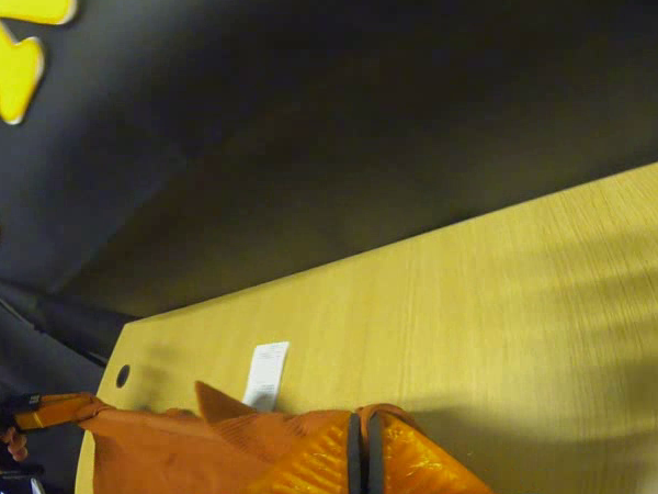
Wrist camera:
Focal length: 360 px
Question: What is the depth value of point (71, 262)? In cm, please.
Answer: 39.1 centimetres

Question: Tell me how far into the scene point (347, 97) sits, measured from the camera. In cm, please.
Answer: 20.3 centimetres

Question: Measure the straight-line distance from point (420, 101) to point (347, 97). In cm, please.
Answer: 4.7 centimetres

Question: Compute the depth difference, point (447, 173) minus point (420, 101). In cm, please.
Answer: 6.5 centimetres

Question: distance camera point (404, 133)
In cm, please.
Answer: 23.1 centimetres

